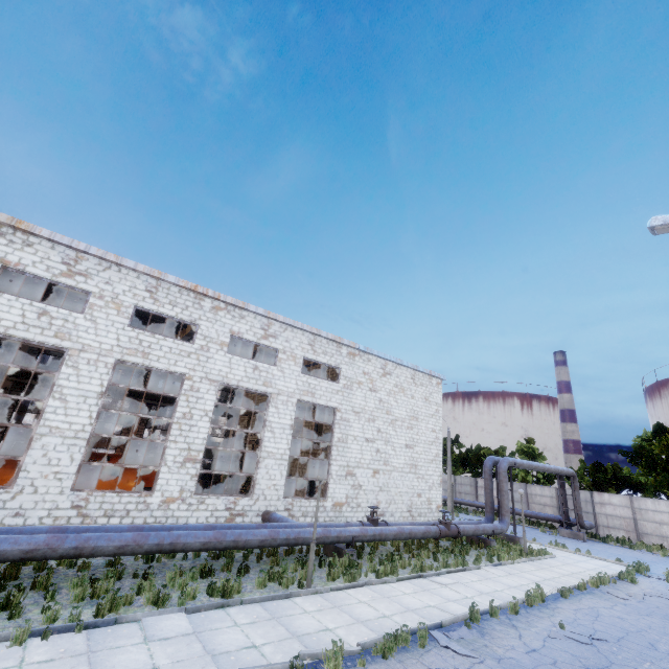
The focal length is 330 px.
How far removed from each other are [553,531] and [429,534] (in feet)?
67.2

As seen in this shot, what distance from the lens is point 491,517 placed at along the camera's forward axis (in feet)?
72.0

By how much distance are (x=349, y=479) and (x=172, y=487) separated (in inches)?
387

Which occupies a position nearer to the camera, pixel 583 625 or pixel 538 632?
pixel 538 632

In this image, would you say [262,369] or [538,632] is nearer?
[538,632]

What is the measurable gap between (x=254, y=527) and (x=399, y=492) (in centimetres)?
1224

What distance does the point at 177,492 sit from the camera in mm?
14430

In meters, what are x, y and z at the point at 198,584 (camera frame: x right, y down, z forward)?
(-3.74, 6.87, 9.18)

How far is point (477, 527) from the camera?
19250 millimetres

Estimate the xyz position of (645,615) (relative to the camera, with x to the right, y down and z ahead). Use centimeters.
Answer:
(1095, 989, 1178)

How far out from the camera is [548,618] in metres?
10.5

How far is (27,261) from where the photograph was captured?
13.1m

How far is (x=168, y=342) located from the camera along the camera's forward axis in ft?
51.0

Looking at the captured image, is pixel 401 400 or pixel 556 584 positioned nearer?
pixel 556 584

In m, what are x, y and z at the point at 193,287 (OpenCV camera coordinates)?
(-6.95, -2.30, 16.55)

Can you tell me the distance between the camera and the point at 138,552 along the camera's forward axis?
9.70 m

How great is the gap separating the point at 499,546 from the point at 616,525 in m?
18.5

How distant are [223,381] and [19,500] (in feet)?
26.7

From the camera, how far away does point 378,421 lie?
73.4 feet

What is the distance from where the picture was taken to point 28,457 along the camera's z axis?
11914 mm

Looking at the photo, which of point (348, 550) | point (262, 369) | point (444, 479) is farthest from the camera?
point (444, 479)

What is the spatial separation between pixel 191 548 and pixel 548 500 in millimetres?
36359

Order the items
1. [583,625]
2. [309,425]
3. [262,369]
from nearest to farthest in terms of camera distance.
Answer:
[583,625]
[262,369]
[309,425]
